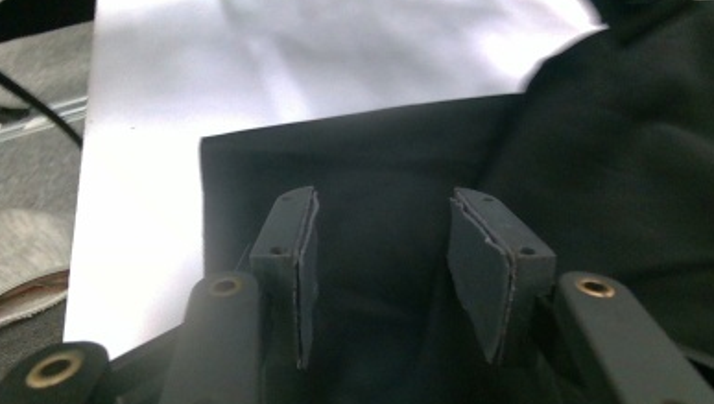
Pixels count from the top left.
Camera distance of point (249, 83)?
Somewhere near 17.7 cm.
Need to know the nearer one: point (454, 87) or point (482, 225).
That would be point (482, 225).
Tell me: point (161, 277) or point (203, 148), which is nearer the camera?
Point (161, 277) is nearer the lens.
